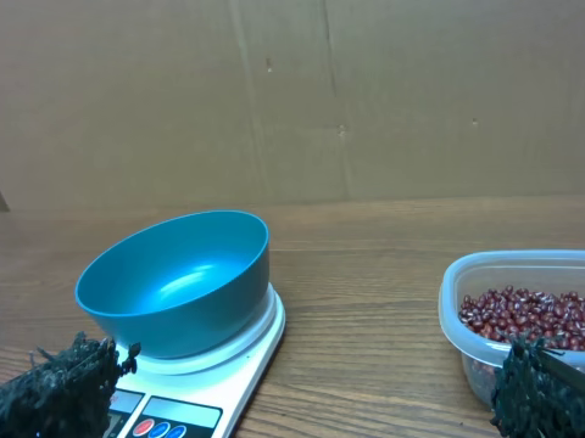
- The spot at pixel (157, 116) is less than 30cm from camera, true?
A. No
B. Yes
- A. No
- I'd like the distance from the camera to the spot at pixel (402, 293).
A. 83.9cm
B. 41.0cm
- B. 41.0cm
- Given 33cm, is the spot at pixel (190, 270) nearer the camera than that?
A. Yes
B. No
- B. No
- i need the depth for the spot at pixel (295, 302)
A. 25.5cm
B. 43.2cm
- B. 43.2cm
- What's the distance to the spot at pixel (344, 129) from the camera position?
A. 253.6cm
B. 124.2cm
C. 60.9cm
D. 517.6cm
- C. 60.9cm
